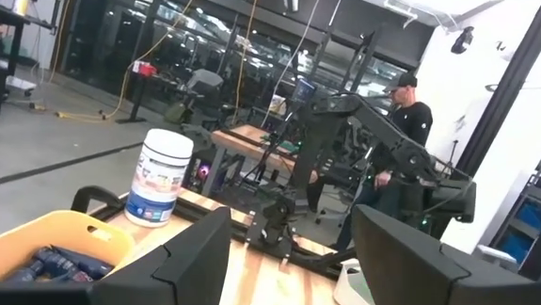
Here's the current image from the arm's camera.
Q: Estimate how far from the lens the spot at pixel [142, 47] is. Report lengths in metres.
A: 4.806 metres.
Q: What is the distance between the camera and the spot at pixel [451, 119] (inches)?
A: 182.9 inches.
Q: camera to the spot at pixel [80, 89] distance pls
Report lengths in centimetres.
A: 483.1 centimetres.
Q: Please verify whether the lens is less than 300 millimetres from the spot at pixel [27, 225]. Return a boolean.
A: False
